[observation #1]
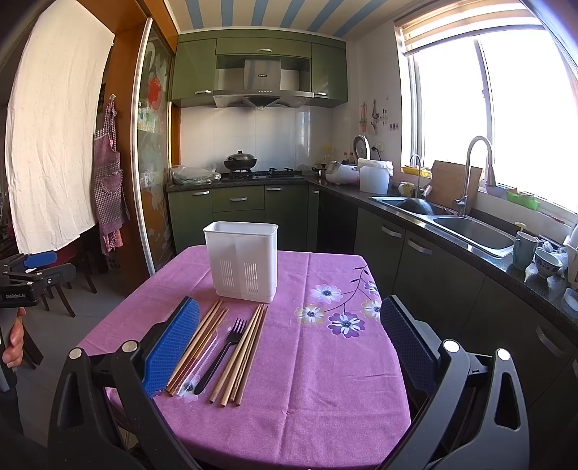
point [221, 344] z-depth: 14 in
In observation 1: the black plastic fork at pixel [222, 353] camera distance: 13 in
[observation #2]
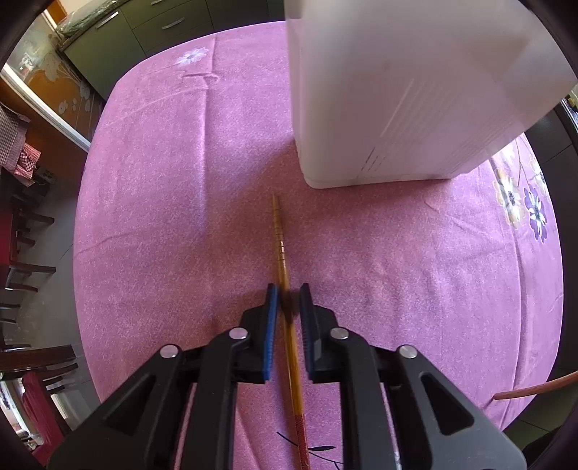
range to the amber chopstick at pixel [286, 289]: 5 in
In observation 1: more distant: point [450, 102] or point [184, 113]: point [184, 113]
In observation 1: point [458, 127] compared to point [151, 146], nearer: point [458, 127]
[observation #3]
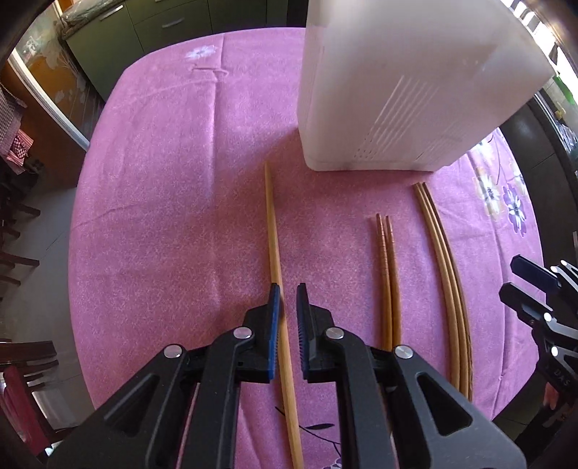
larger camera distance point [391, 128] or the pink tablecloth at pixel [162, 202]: the pink tablecloth at pixel [162, 202]
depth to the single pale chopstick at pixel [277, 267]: 5 in
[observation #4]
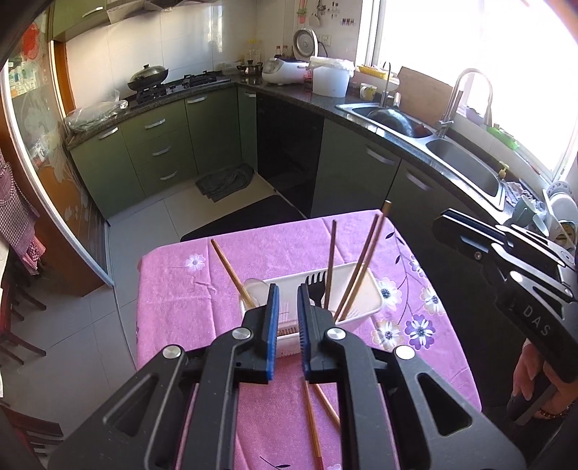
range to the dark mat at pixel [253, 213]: 60 in
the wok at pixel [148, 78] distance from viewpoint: 39 in
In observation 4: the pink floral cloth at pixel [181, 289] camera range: 15 in
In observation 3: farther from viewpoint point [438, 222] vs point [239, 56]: point [239, 56]
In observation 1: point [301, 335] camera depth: 15 in
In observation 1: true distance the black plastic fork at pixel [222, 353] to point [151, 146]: 66 in
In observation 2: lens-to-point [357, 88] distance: 2 in
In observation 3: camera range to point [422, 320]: 5 in
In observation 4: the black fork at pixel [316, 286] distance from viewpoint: 10 in
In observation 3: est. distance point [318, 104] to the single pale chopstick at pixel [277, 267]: 4 in
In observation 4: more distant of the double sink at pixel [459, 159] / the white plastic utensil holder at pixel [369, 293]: the double sink
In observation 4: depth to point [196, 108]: 50 in
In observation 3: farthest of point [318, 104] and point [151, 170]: point [151, 170]
